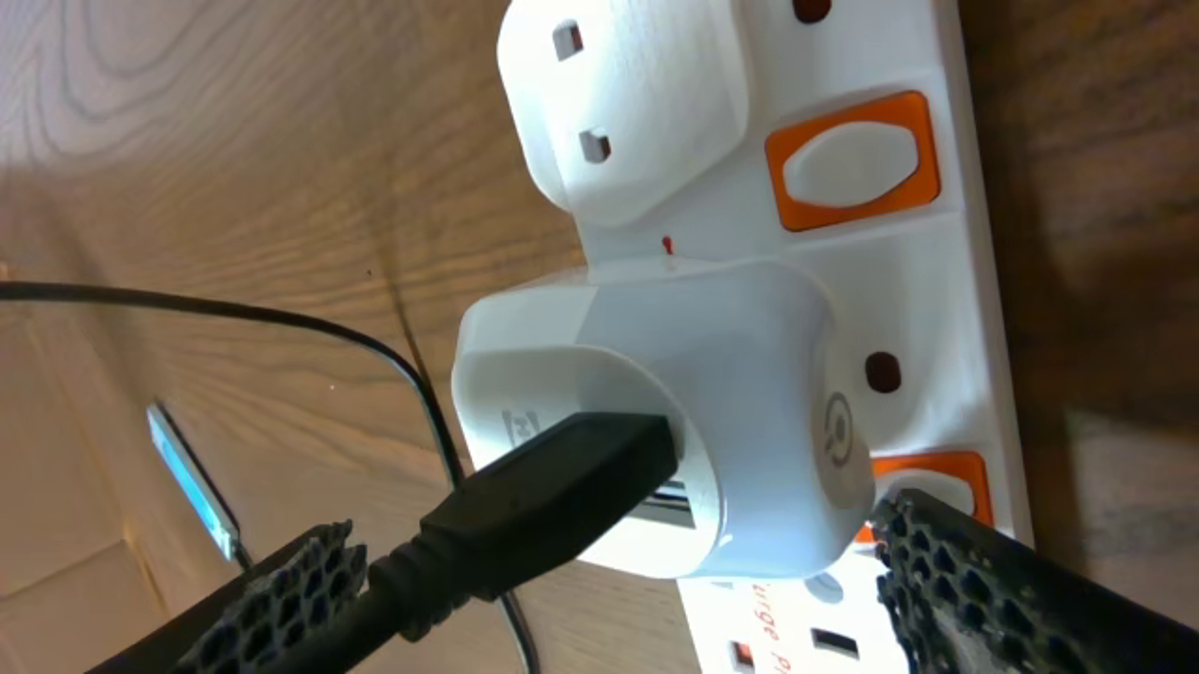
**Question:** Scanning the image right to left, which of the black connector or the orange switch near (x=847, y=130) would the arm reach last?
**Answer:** the black connector

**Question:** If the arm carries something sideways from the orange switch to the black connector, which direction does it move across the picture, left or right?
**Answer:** left

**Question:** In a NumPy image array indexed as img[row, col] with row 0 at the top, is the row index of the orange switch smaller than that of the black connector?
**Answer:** yes

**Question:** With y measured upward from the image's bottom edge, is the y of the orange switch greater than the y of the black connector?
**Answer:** yes

